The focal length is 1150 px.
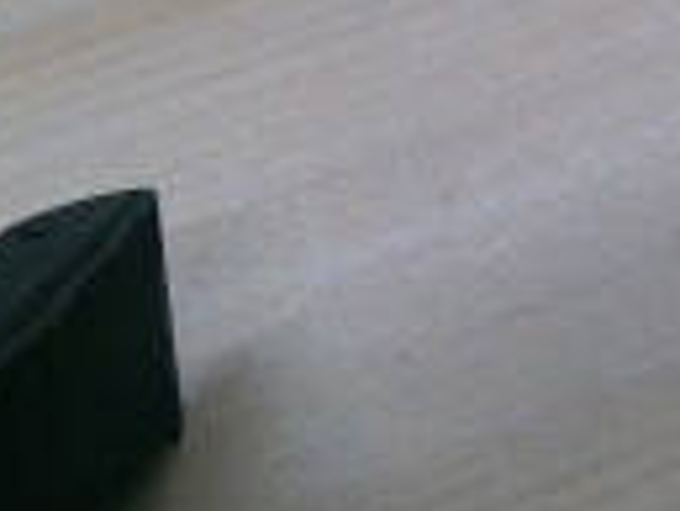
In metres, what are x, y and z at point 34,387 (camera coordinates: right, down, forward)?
(-0.019, 0.008, 0.077)

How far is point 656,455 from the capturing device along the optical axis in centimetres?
10.2

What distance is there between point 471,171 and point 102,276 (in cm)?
4.4

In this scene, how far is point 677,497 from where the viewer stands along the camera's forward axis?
0.100m

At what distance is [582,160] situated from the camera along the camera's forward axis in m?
0.115

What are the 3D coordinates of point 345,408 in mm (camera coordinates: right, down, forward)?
(1, 14, 109)

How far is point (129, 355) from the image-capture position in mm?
90

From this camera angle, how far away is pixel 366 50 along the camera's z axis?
124 mm

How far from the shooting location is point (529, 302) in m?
0.110

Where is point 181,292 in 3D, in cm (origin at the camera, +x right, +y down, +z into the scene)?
(-1.5, 0.3, 11.7)

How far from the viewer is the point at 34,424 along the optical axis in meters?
0.077

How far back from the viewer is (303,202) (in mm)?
118

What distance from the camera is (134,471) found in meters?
0.092
